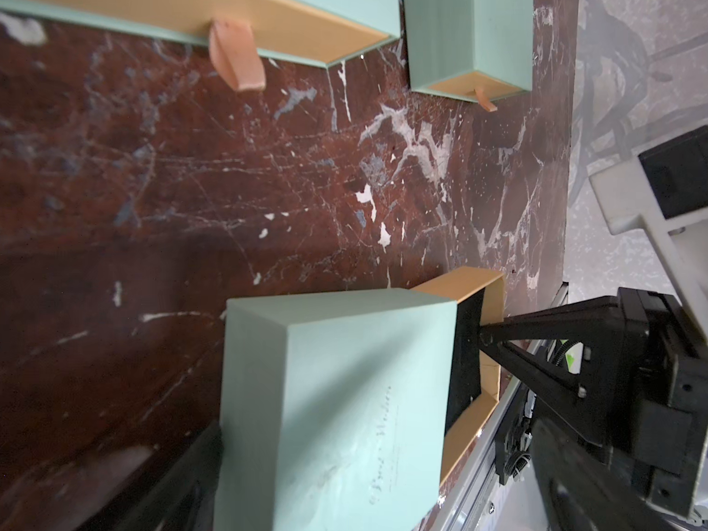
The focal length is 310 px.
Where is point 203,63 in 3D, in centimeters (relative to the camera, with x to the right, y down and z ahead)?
(-4.2, -5.4, 9.1)

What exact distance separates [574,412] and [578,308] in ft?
0.176

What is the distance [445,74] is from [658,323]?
0.159 m

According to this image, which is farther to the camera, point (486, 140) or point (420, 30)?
point (486, 140)

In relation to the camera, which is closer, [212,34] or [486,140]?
[212,34]

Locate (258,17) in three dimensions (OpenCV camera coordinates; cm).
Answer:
(-2.3, -5.6, 7.6)

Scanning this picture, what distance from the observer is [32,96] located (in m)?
0.069

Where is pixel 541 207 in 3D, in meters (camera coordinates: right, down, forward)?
(0.249, -0.072, 0.390)

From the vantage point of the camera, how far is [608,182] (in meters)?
0.139

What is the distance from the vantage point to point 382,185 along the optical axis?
6.03 inches

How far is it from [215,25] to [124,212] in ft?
0.159

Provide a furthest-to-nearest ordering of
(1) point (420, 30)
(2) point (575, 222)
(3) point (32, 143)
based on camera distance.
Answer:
(2) point (575, 222) > (1) point (420, 30) > (3) point (32, 143)

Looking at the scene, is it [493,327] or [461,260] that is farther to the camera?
[461,260]

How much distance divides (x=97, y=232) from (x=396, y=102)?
13.2 centimetres

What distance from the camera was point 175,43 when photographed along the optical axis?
0.279 feet

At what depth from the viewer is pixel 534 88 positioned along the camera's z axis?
1.044 ft

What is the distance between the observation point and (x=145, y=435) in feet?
0.298

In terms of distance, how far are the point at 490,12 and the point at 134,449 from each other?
20.8 centimetres

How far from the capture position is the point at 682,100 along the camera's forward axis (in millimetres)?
430

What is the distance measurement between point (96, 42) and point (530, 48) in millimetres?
217

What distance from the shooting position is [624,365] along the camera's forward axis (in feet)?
0.465

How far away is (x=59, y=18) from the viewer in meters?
0.069

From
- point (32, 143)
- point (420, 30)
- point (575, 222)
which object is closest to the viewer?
point (32, 143)
